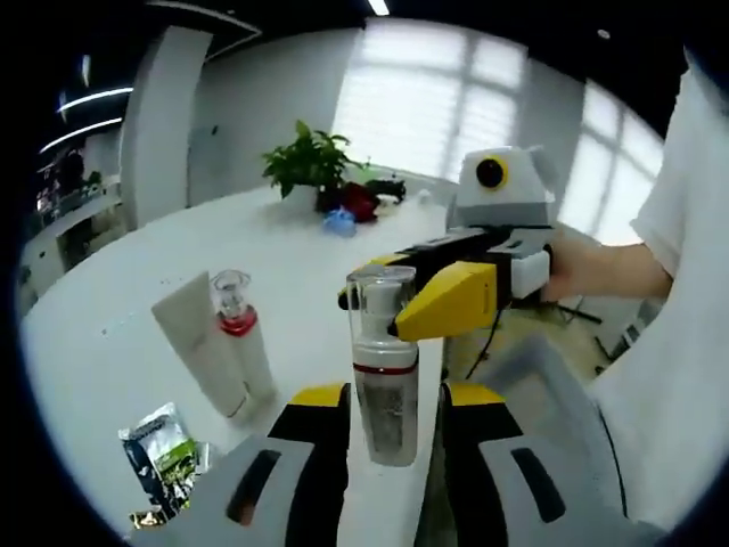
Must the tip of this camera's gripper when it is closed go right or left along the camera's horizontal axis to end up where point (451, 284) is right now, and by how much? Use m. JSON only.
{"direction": "right", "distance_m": 0.027}

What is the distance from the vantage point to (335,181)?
2.947 feet

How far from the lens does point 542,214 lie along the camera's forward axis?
0.465 feet

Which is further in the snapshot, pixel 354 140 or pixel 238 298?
pixel 354 140

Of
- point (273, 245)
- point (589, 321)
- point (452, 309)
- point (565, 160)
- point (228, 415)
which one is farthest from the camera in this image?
point (589, 321)

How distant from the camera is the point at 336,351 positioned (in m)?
0.36

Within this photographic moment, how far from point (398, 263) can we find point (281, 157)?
92.9 centimetres

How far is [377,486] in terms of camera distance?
0.19 m

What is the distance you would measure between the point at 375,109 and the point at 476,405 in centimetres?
235.4

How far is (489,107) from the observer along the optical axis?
61.98 inches

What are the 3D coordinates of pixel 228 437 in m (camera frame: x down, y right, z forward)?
(0.180, -0.184, 0.189)

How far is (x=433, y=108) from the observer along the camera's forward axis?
1703 millimetres

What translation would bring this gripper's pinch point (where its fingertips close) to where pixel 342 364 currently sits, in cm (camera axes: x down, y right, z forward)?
(7.1, -6.4, 21.2)

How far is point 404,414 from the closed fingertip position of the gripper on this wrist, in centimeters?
3.0

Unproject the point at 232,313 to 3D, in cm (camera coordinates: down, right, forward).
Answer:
(3.0, -14.1, 18.5)

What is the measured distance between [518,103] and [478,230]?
7.503 ft

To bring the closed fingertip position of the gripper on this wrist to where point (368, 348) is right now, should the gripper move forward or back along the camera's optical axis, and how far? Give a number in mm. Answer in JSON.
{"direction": "back", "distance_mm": 30}

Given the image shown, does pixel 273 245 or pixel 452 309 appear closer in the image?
pixel 452 309

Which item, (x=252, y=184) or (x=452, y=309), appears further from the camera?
(x=252, y=184)

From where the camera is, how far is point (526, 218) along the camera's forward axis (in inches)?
5.92

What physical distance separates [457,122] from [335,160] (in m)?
1.50

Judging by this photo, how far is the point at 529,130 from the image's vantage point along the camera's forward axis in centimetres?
156.6

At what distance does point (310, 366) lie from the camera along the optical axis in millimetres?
319

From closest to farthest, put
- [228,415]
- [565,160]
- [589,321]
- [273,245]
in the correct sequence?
1. [228,415]
2. [273,245]
3. [565,160]
4. [589,321]

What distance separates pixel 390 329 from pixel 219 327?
17.4 centimetres

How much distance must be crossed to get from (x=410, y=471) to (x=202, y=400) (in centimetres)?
27.2

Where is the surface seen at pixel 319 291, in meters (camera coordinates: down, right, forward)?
(0.021, -0.140, 0.484)
